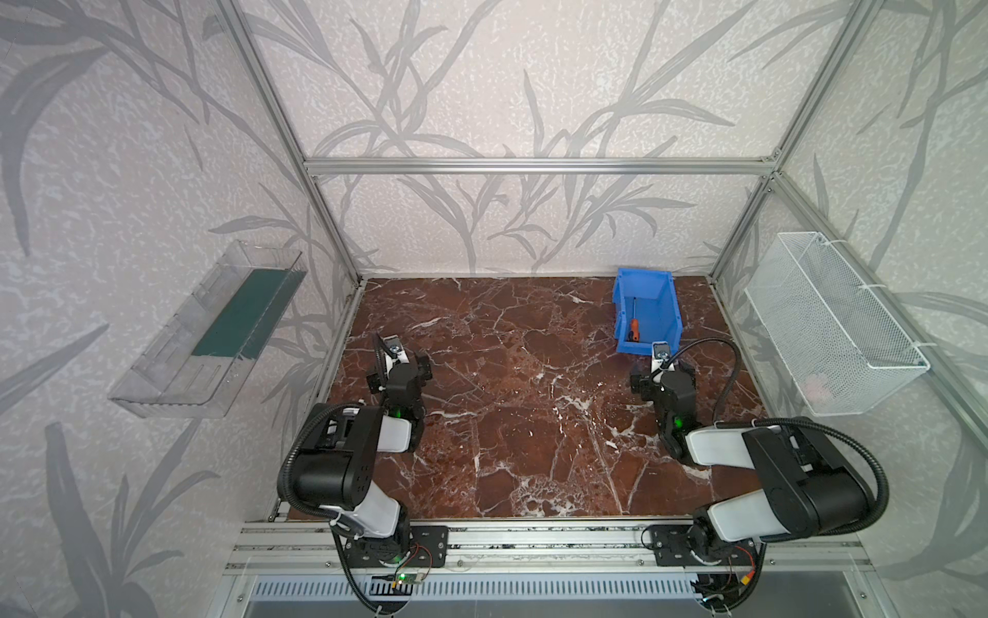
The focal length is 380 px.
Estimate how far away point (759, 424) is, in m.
0.55
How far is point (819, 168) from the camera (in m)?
0.86
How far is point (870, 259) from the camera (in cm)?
74.0
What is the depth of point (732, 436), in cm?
56.4
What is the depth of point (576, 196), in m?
1.07
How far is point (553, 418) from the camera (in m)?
0.93
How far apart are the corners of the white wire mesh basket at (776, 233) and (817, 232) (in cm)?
9.6
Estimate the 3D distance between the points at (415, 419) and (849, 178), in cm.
101.7
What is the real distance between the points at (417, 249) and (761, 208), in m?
1.01
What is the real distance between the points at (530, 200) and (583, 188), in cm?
15.0
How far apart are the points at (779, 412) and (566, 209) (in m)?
0.79
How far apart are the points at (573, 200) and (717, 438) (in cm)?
71.4
